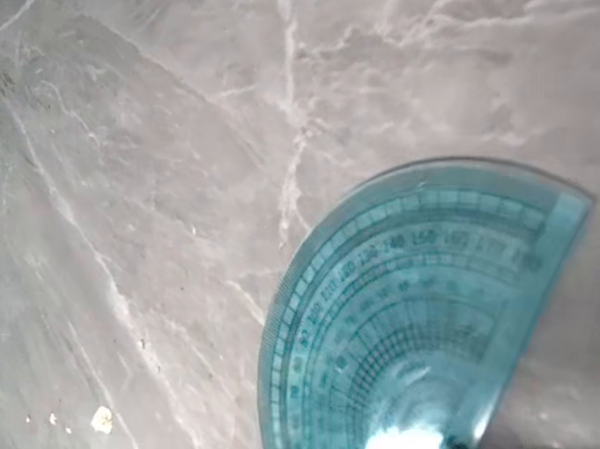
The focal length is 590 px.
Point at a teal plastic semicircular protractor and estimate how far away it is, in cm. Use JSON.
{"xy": [407, 336], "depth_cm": 11.9}
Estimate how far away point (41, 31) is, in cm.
19.9
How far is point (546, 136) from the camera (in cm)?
9.7
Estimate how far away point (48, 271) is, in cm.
21.5
